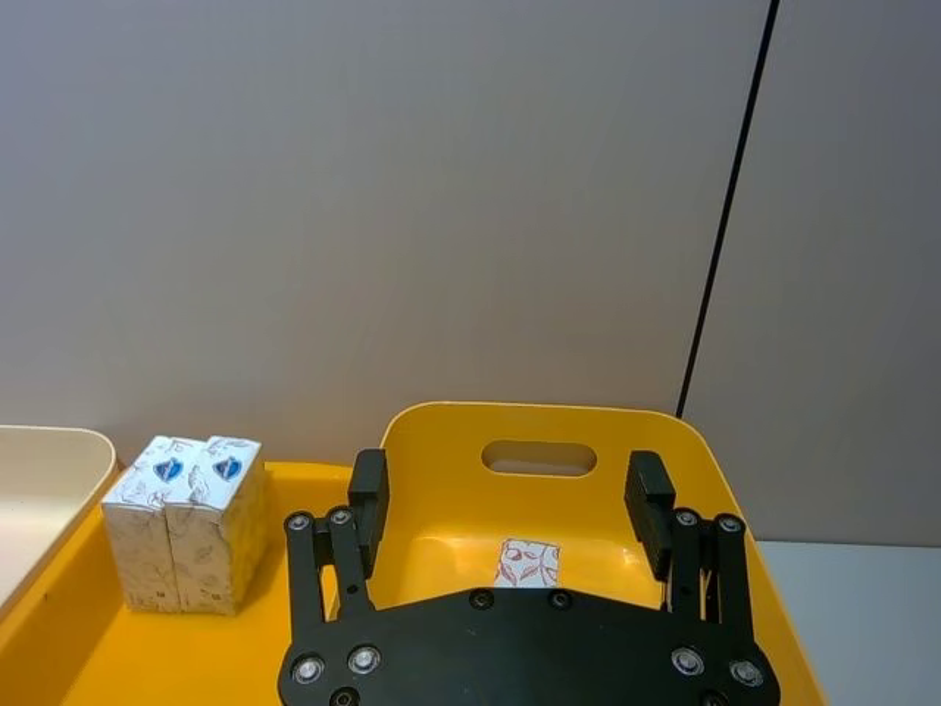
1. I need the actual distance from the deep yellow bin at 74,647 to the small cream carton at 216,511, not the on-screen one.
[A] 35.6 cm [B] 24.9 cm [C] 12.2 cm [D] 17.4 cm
C
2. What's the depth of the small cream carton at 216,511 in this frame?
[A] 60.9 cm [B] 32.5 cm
B
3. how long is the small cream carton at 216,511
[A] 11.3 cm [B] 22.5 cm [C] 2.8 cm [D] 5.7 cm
A
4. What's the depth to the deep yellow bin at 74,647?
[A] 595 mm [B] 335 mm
B
